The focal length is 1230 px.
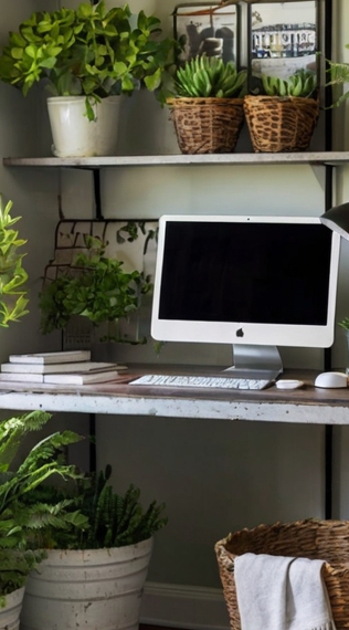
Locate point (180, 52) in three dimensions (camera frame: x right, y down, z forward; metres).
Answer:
(0.02, -0.80, 3.74)

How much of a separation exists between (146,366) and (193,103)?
816 millimetres

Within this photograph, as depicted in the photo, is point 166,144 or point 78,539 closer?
point 78,539

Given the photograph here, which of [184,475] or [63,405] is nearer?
[63,405]

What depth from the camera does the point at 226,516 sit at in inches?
151

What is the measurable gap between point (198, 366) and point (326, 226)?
0.67 metres

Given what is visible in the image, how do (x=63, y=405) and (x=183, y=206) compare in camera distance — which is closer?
(x=63, y=405)

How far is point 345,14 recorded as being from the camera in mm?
3566

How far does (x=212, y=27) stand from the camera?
12.2ft

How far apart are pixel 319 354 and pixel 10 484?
106 cm

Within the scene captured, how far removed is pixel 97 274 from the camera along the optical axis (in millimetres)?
3684

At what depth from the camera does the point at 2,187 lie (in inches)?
145

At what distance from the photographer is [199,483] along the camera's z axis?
387 centimetres

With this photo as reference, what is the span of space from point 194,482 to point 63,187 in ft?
3.38

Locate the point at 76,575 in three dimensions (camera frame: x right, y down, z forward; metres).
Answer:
(-0.25, 0.67, 3.16)

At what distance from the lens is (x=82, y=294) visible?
12.0 ft

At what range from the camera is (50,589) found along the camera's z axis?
318 centimetres

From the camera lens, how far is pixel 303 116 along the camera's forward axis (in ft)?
11.2

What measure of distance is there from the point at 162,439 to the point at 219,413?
92 centimetres

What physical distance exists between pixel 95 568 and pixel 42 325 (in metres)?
0.89

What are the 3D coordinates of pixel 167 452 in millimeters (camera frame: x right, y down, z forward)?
(-23, 434, 3899)
